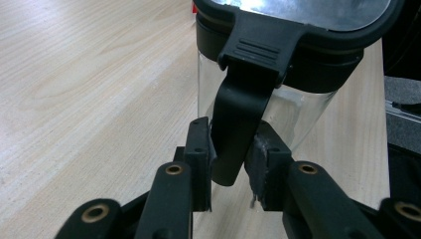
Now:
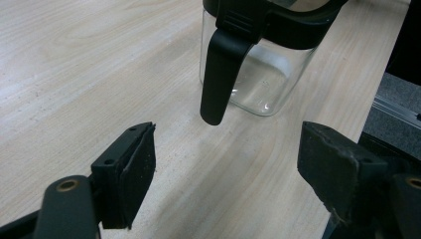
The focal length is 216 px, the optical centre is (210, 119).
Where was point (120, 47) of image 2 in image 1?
[101, 100]
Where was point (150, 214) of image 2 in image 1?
out of view
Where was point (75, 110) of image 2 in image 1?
[57, 192]
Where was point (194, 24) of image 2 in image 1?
[178, 59]
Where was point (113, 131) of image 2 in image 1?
hidden
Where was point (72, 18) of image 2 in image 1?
[39, 73]
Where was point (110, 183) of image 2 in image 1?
on the gripper
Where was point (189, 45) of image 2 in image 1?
[178, 84]
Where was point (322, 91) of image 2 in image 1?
[332, 113]
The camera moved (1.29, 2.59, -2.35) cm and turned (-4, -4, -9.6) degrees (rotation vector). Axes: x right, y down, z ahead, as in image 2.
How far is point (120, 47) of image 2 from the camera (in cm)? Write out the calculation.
Same point in image 1: (101, 100)
Lens distortion: small
With the camera's turn undone = (101, 100) rotated by (4, 4, 9.6) degrees = (124, 69)
Parallax in y = 69 − 47 = 22 px
Pixels from centre = 69 − 119 = -50 px
Depth = (focal length × move down − pixels from centre × move ahead) ÷ parallax = (216 × 2.59 − (-50) × (-2.35)) ÷ 22 = (559.44 − 117.5) ÷ 22 = 441.94 ÷ 22 = 20.1 cm
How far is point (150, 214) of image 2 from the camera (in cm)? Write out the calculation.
Same point in image 1: out of view, so can't triangulate
Depth by eye ≈ 12.4 cm
